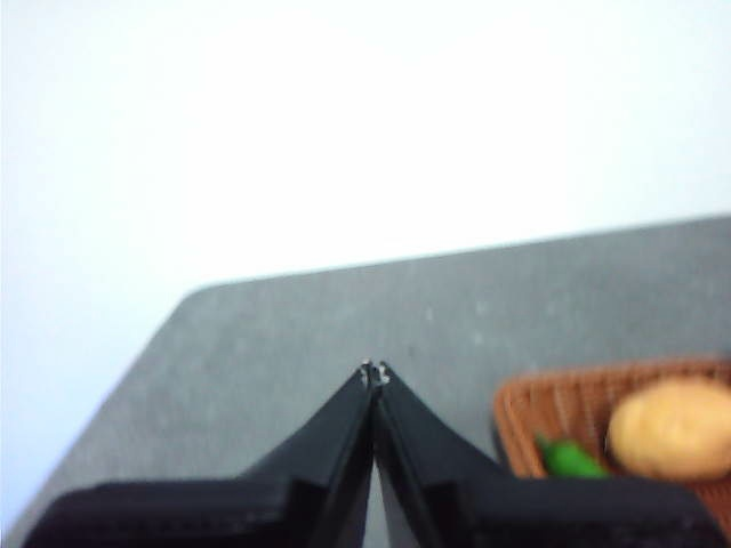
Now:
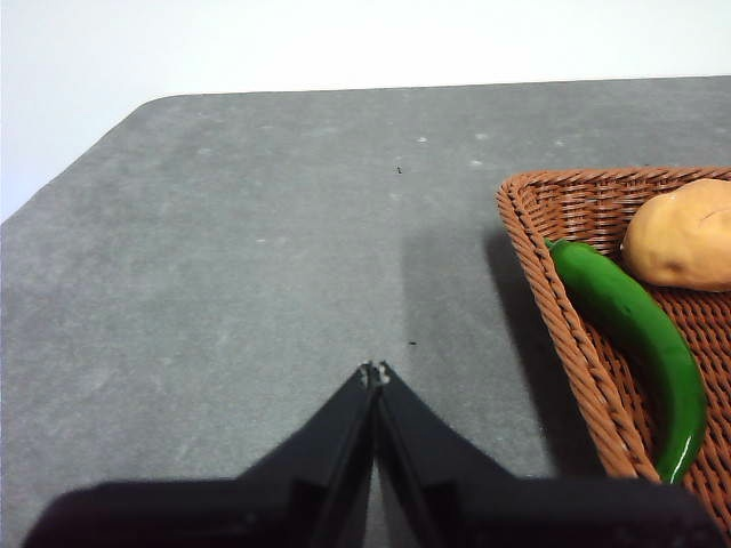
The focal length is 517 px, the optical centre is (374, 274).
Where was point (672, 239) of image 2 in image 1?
[643, 440]
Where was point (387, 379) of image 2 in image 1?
on the gripper
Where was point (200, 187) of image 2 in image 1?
[239, 386]
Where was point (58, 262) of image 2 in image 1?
hidden
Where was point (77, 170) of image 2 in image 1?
[133, 376]
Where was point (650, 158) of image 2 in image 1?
[633, 321]
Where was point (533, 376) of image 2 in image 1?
out of view
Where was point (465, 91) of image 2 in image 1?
[464, 258]
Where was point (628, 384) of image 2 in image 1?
out of view
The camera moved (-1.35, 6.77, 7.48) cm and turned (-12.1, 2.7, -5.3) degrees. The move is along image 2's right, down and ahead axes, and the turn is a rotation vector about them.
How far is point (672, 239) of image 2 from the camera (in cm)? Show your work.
Match in image 1: (643, 440)
Lens distortion: small
Without the rotation = (643, 440) rotated by (12.1, -2.7, 5.3) degrees = (591, 345)
Shift in y = 345 - 239 = 106 px
Pixels from centre = 345 - 274 = 71 px
Depth = (focal length * move down - pixels from centre * move ahead) / shift = (517 * 6.77 - 71 * 7.48) / 106 = (3500.09 - 531.08) / 106 = 2969.01 / 106 = 28.0 cm
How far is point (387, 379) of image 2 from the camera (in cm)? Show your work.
Match in image 1: it moves with the camera, so can't triangulate
Depth ~ 11.9 cm
